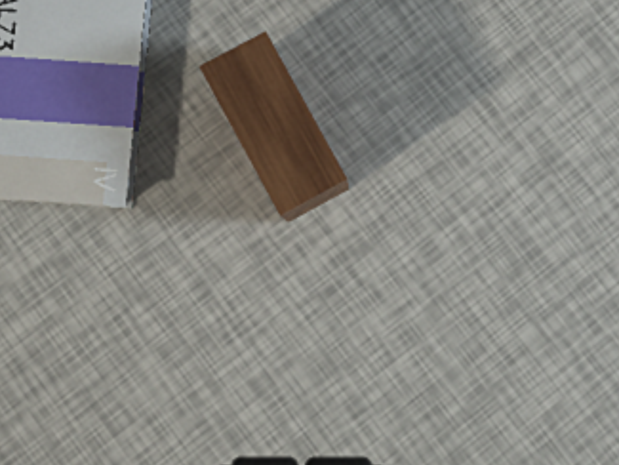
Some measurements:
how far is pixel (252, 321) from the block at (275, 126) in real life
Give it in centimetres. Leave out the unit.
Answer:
7.7
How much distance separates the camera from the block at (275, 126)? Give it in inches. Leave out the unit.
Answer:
12.6
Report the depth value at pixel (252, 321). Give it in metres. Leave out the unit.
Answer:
0.351
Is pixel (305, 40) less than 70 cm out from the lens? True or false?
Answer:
True.
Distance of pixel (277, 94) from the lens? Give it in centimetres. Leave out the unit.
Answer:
32.0
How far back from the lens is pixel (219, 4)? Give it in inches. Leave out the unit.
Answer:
14.1
